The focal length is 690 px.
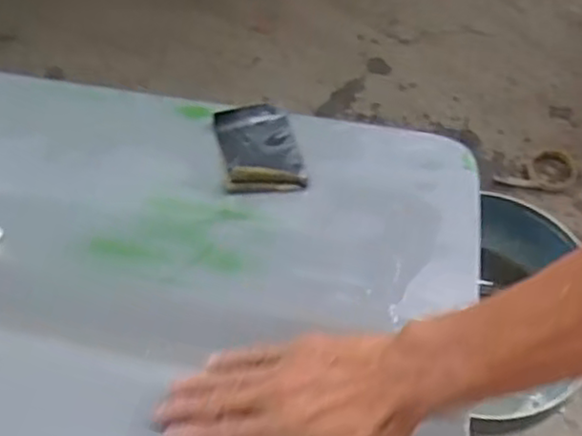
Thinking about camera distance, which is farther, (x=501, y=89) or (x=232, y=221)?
(x=501, y=89)

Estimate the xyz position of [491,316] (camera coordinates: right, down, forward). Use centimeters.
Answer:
(11.7, 5.7, 40.1)

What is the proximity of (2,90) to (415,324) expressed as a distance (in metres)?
0.49

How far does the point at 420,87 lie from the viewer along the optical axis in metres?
1.38

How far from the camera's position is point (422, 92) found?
4.487 feet

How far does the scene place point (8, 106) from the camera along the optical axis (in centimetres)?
67.5

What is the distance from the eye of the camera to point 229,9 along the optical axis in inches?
56.46

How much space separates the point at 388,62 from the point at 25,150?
36.24 inches

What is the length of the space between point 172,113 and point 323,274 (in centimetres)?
23.6

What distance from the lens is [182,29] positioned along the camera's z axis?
4.493 ft

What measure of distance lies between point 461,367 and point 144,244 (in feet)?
0.91

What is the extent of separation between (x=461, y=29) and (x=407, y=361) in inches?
45.27

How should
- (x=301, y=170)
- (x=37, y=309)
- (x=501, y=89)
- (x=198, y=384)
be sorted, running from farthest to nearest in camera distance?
(x=501, y=89) → (x=301, y=170) → (x=37, y=309) → (x=198, y=384)

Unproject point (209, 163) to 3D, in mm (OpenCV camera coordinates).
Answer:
(-72, -48, 610)

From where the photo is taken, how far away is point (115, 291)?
0.54m

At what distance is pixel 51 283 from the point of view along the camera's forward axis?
1.803 feet

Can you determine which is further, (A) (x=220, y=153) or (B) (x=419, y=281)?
(A) (x=220, y=153)

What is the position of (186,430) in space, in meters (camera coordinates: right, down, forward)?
(-0.071, 0.145, 0.466)

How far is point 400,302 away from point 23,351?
29.0 centimetres

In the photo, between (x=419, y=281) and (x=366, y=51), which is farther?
(x=366, y=51)

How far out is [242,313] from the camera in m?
0.52

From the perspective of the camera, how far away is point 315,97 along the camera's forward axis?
1.37 metres

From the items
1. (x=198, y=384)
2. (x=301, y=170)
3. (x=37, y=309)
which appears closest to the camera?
(x=198, y=384)
